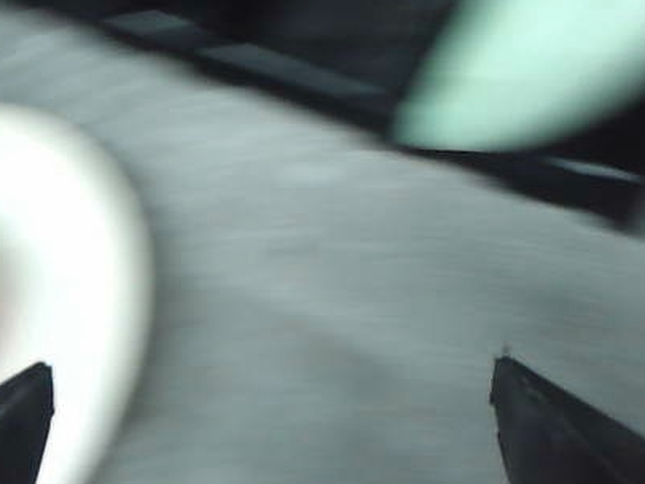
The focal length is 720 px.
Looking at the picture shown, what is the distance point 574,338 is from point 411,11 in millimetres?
149

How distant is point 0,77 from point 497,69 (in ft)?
0.819

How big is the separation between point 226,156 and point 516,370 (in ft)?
0.615

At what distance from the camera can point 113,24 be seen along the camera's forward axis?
0.304 m

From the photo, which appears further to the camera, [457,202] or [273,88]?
[273,88]

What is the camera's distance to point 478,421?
0.230m

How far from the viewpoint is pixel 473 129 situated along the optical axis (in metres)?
0.180

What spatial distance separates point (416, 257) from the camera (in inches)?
10.12

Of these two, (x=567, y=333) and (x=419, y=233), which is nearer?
(x=567, y=333)

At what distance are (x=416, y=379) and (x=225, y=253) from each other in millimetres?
83

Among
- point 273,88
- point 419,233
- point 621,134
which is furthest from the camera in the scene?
point 273,88

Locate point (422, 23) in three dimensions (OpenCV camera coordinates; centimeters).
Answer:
(4.1, -9.1, 29.9)

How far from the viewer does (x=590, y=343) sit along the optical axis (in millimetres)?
236

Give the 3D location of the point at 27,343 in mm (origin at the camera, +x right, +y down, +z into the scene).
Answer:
(-108, 37, 259)

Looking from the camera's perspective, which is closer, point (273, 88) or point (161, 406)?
point (161, 406)

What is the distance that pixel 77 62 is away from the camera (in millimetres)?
321

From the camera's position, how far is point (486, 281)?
9.83 inches

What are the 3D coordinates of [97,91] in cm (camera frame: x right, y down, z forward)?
(-10.0, -6.7, 31.2)

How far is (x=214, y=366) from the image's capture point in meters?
0.249

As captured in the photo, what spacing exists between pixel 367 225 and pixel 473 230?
3.8 centimetres

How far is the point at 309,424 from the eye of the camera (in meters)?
0.236

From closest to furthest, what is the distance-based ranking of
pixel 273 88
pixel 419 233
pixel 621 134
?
pixel 621 134 < pixel 419 233 < pixel 273 88

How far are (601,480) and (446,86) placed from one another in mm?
124
